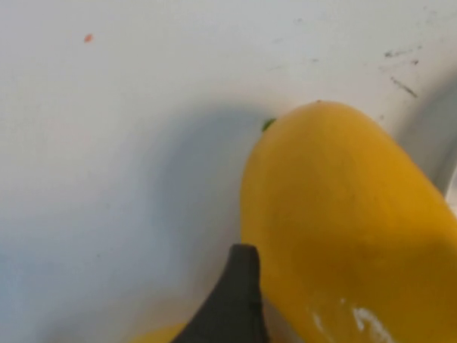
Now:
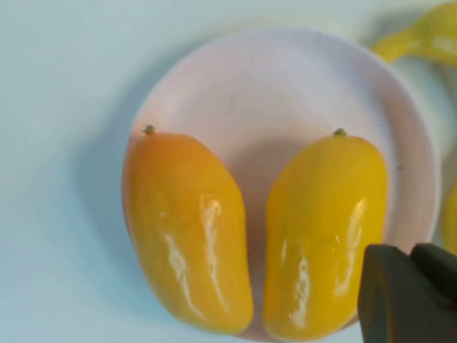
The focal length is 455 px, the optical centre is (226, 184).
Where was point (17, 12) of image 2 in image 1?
out of view
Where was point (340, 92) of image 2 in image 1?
out of view
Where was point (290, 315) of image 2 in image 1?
out of view
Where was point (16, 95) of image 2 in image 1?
out of view
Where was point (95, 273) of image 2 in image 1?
out of view
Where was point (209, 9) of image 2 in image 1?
out of view
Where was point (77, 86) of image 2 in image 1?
out of view
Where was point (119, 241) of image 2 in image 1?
out of view
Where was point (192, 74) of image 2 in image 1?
out of view
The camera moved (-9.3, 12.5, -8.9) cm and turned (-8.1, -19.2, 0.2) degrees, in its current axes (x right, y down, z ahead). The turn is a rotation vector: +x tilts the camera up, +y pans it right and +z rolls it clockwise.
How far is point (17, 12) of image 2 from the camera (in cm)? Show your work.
In image 1: out of view, so can't triangulate
Estimated depth ≈ 29.4 cm
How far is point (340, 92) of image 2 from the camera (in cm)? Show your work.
In image 1: out of view, so can't triangulate
Estimated depth ≈ 27.7 cm
